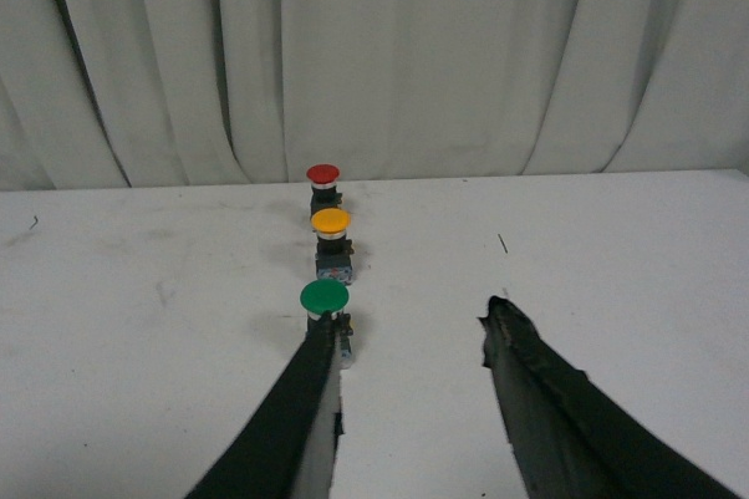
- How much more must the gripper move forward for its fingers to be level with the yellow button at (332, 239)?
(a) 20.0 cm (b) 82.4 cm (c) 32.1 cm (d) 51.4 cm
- c
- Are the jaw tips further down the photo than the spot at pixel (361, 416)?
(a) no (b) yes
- a
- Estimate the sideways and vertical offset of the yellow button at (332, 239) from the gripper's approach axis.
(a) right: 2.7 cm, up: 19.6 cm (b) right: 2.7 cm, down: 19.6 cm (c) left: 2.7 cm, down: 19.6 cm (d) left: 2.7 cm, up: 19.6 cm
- c
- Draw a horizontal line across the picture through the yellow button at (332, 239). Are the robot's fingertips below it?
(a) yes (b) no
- a
